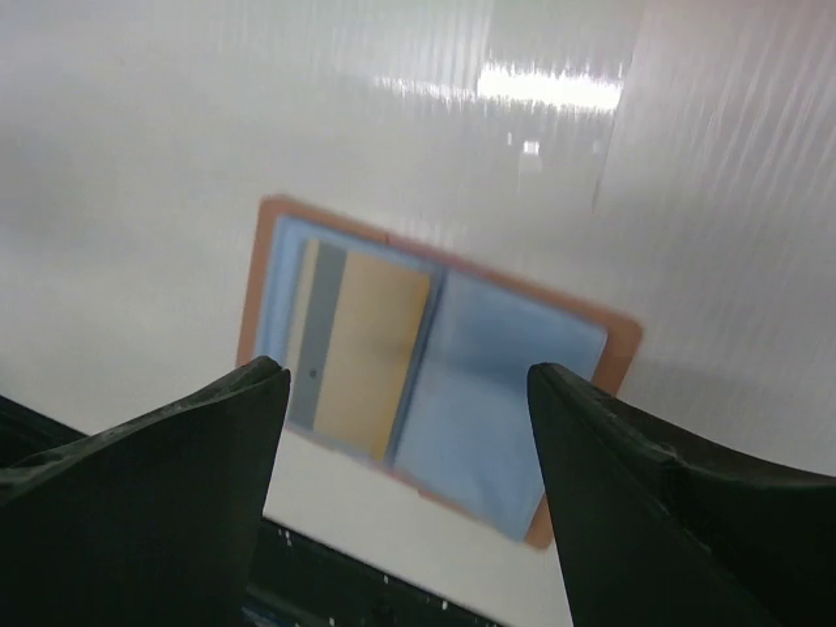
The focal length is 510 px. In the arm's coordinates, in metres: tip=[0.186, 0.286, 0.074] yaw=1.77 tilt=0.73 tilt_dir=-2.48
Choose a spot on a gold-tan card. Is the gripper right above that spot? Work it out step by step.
Gold-tan card: pixel (372, 353)
Spot straight below the gripper: (462, 327)
Offset right in the image ≈ -0.038 m
Offset up in the image ≈ -0.015 m
Image right, in the arm's axes = (cos(yaw), sin(yaw)) = (cos(1.77), sin(1.77)) = (-0.198, 0.980)
Image up, in the arm's axes = (-sin(yaw), cos(yaw)) = (-0.980, -0.198)
Move = offset right × image right + offset up × image up = -0.038 × (-0.198, 0.980) + (-0.015) × (-0.980, -0.198) = (0.022, -0.034) m
Target = tip + move = (0.186, 0.286) + (0.022, -0.034) = (0.208, 0.252) m
Distance to move = √(0.022² + (-0.034)²) = 0.040 m
Lined up (within 0.02 m)? 0.040 ≥ 0.02, so no
